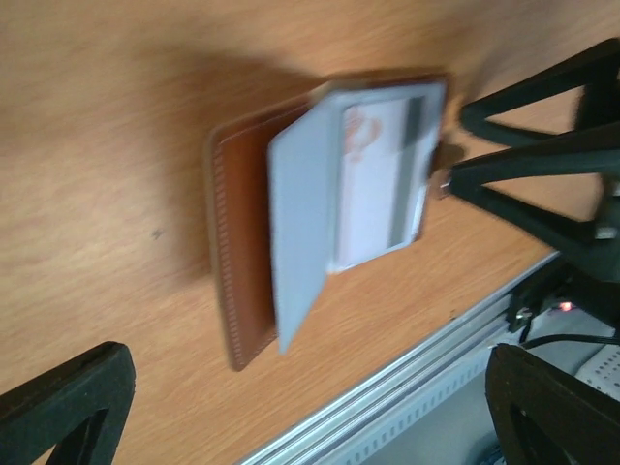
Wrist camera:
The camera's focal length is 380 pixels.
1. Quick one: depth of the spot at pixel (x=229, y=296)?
about 13.5 centimeters
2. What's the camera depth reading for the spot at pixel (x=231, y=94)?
about 14.6 centimeters
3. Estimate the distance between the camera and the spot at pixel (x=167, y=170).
about 14.8 centimeters
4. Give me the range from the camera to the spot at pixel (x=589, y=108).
about 19.1 centimeters
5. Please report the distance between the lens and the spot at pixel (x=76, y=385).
about 7.3 centimeters
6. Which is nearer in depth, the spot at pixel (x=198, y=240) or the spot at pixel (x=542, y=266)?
the spot at pixel (x=198, y=240)
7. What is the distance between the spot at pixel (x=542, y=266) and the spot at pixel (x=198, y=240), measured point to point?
about 37.1 centimeters
